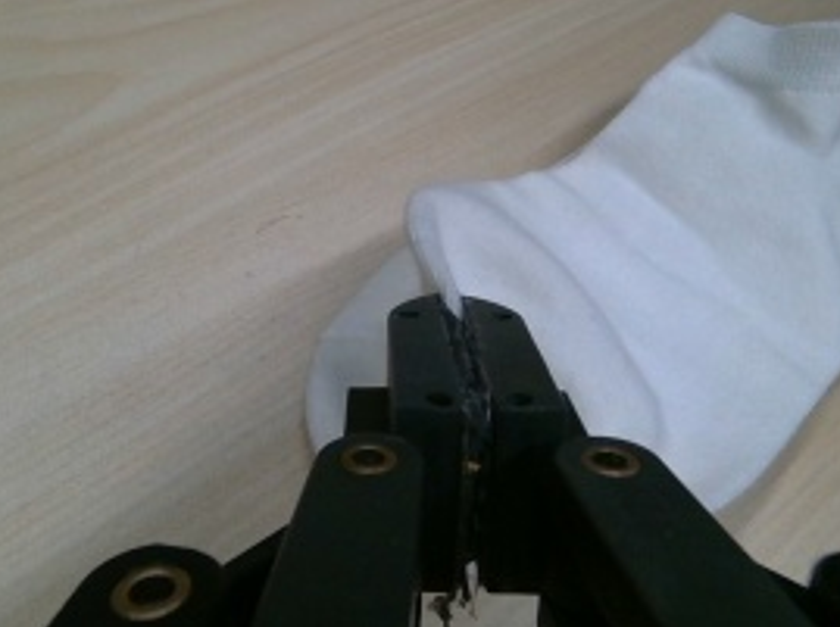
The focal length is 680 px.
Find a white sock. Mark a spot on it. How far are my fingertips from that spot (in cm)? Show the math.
Where the fingertips would meet: pixel (451, 366), depth ~ 11.4 cm
White sock: pixel (697, 257), depth ~ 16.6 cm
Forward = object depth - fingertip depth = 16.6 - 11.4 = 5.2 cm
Right of the fingertips ~ 6.5 cm
Down from the fingertips ~ -2.3 cm
Distance = sqrt(forward**2 + right**2 + down**2) = sqrt(5.2**2 + 6.5**2 + (-2.3)**2) = 8.6 cm
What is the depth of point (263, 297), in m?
0.155
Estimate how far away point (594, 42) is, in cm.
22.9
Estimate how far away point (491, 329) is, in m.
0.096
